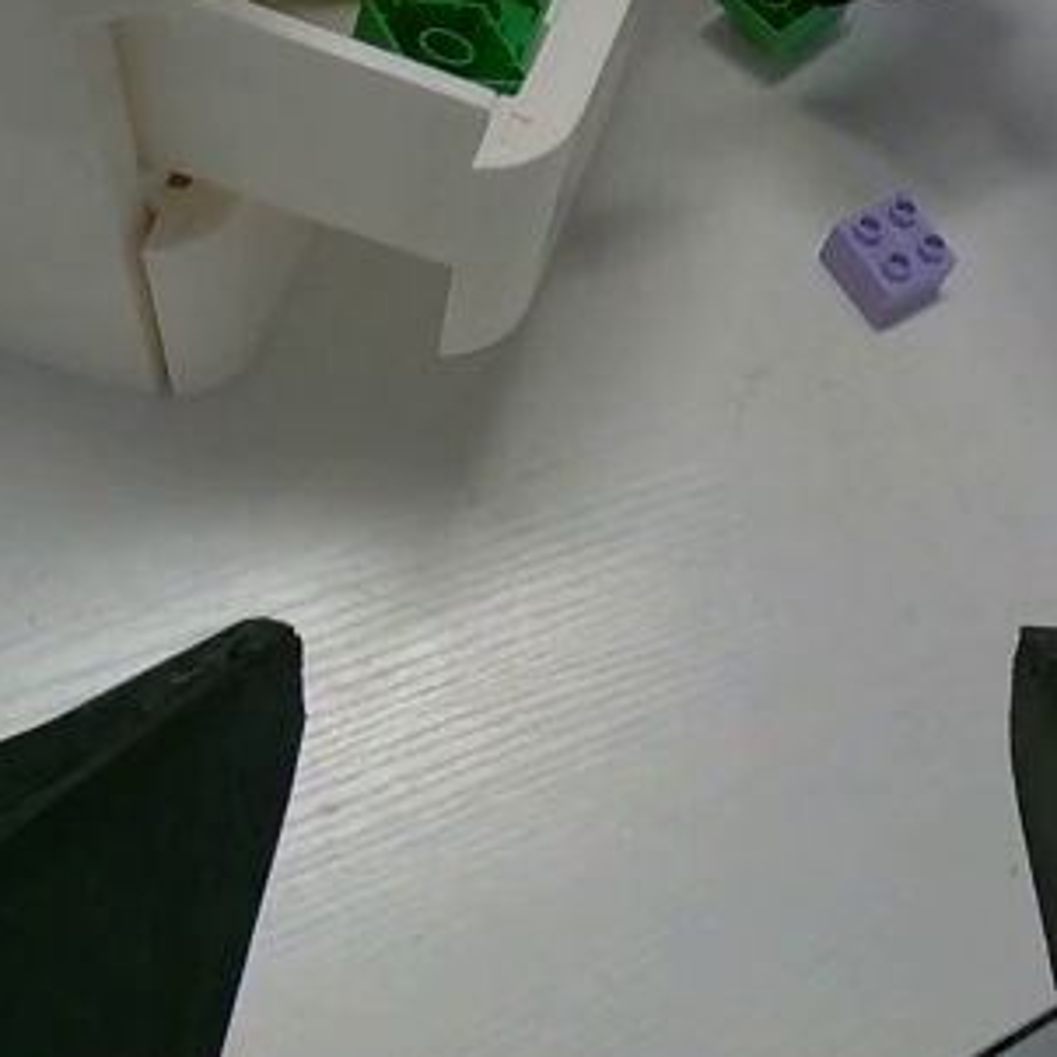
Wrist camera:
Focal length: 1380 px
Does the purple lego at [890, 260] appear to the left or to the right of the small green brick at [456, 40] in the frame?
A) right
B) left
A) right

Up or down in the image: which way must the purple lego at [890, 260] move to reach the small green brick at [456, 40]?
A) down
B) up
B) up

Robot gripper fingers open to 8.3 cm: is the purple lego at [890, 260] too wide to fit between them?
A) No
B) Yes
A) No

